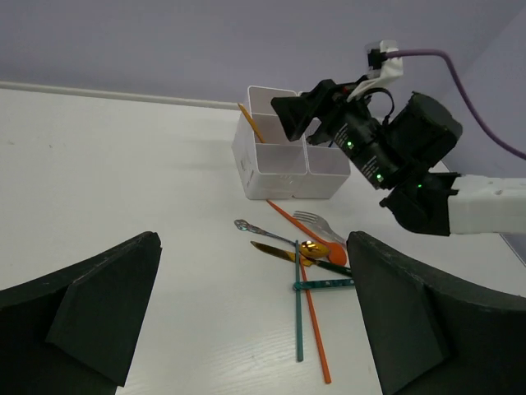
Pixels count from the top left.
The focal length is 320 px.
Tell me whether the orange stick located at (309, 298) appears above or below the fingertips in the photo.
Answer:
The orange stick located at (309, 298) appears below the fingertips in the photo.
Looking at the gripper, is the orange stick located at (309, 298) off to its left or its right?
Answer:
Pretty sure it's right.
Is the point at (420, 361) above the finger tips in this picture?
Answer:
No.
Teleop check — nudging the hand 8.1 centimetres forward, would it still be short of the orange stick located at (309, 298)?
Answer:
Yes.
